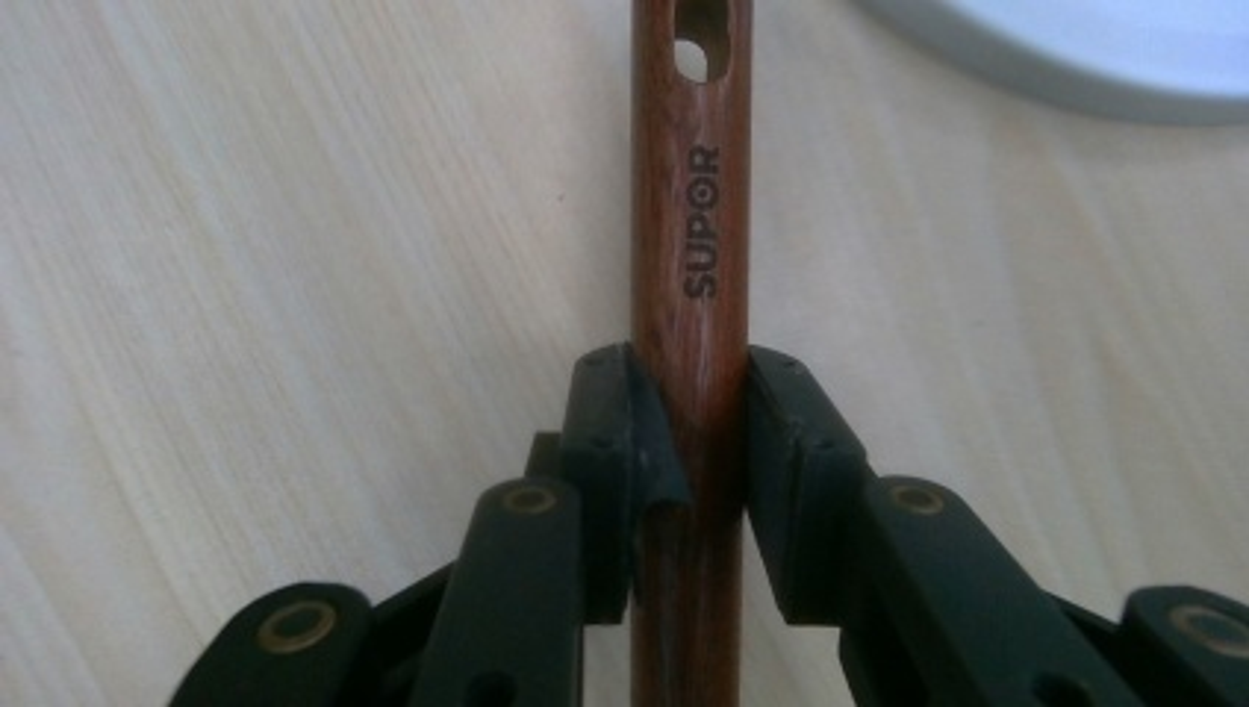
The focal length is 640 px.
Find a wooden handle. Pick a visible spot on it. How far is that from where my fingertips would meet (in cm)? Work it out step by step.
Where the fingertips would meet: pixel (674, 390), depth ~ 11.2 cm
Wooden handle: pixel (690, 113), depth ~ 8.1 cm
Ahead = object depth - fingertip depth = 8.1 - 11.2 = -3.1 cm
Right of the fingertips ~ 0.0 cm
Down from the fingertips ~ -3.7 cm
Straight-line distance = sqrt(ahead**2 + right**2 + down**2) = sqrt((-3.1)**2 + 0.0**2 + (-3.7)**2) = 4.8 cm
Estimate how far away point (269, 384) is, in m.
0.120
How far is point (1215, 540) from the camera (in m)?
0.127
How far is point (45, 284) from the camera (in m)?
0.118
